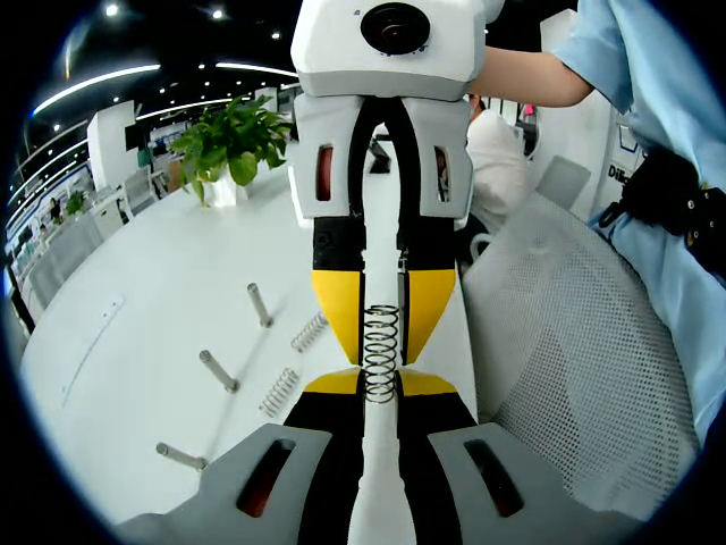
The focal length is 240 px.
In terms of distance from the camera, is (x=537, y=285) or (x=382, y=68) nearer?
(x=382, y=68)

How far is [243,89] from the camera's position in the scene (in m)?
4.10

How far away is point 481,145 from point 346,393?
2.755 feet

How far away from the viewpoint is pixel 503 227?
0.28 meters

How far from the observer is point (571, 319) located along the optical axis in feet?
0.50

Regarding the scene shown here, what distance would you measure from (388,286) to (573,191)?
938 millimetres

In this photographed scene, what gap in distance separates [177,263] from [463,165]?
501mm

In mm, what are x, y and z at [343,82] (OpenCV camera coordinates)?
(-12, -77, 79)

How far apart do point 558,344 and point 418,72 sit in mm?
226

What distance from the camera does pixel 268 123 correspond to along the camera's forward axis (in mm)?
499

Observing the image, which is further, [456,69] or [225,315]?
[225,315]

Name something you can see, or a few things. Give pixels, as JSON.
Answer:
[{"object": "spring", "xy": [382, 353]}]

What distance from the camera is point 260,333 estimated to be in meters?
0.25

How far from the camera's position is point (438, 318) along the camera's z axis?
0.10 meters

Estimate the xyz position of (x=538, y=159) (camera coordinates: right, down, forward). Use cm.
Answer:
(155.2, -99.5, 170.1)

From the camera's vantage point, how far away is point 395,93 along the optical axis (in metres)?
0.09

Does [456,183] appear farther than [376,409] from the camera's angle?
No

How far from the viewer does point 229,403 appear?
0.17 m
